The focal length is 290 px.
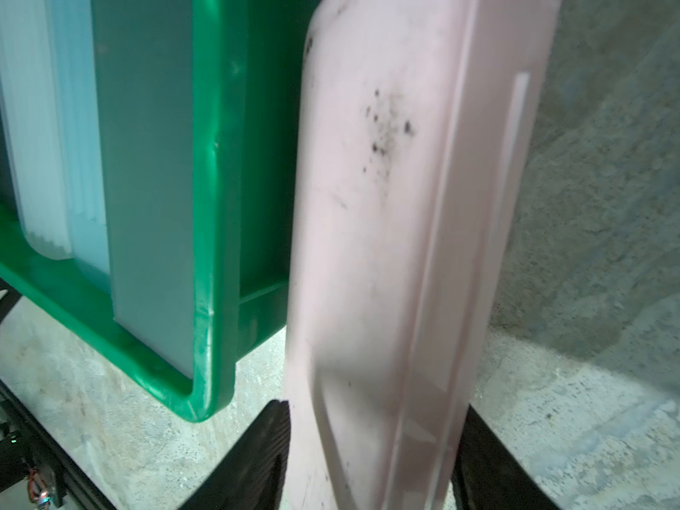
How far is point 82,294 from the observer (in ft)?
0.55

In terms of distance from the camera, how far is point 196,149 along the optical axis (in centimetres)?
8.5

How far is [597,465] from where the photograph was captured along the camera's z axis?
104 millimetres

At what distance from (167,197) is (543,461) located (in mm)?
179

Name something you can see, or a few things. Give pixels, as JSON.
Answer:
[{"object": "pencil case", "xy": [387, 221]}]

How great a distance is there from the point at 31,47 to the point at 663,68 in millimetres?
283

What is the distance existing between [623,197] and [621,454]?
88 mm

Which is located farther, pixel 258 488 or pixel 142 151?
pixel 142 151

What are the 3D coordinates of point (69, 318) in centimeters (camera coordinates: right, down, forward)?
(-13.6, 3.0, 15.3)

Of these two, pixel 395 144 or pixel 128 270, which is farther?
pixel 128 270

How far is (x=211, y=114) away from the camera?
0.08 metres

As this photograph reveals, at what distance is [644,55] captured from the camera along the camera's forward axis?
3.10 inches

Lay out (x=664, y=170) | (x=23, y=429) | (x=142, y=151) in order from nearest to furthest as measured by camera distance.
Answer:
(x=664, y=170), (x=142, y=151), (x=23, y=429)

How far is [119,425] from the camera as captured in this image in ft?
1.03

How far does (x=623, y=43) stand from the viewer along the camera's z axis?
8.0 cm

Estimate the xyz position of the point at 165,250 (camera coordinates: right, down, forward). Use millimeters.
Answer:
(-69, -2, 118)

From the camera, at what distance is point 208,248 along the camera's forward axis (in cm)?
9.1

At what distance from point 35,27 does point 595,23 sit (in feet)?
0.84
